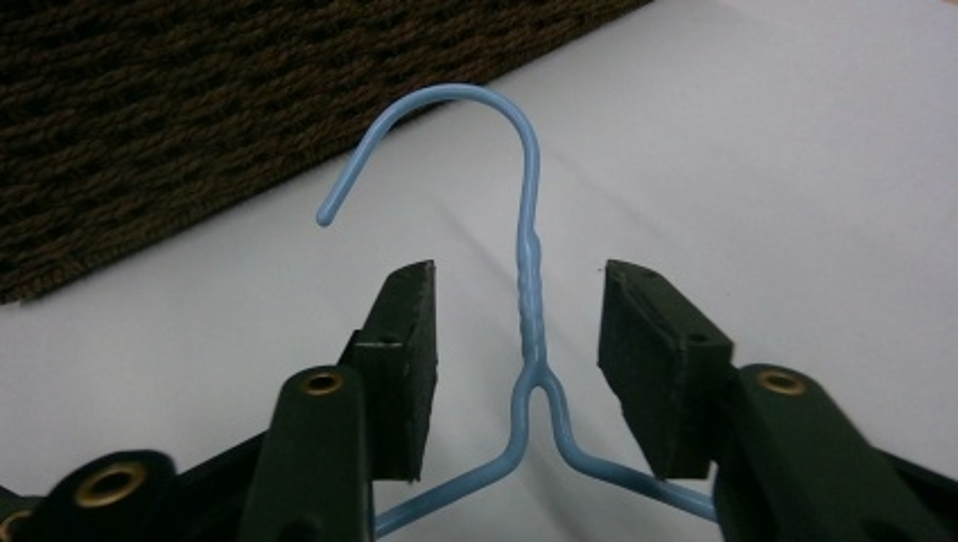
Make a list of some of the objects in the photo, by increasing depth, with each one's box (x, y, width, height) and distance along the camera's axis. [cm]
- blue wire hanger: [316, 84, 400, 453]; 15.2 cm
- brown woven mat: [0, 0, 648, 303]; 17.3 cm

